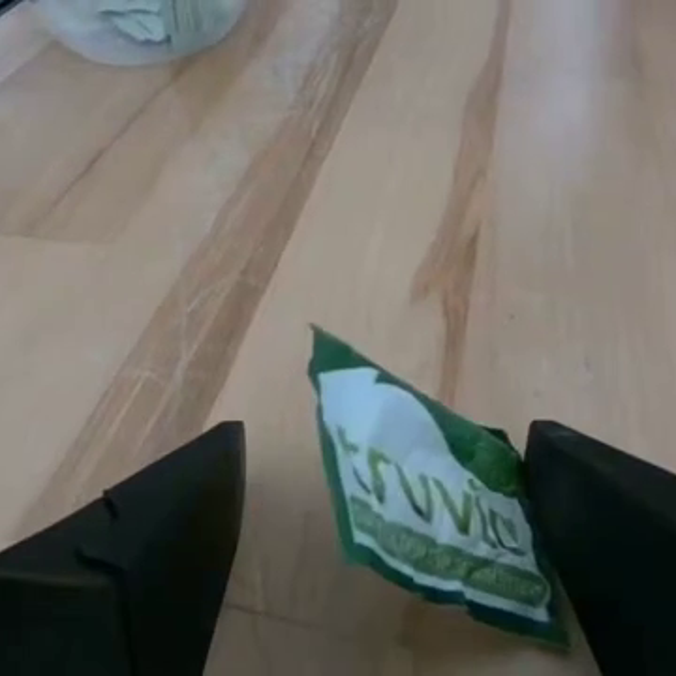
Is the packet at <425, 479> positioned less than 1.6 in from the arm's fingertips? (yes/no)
yes

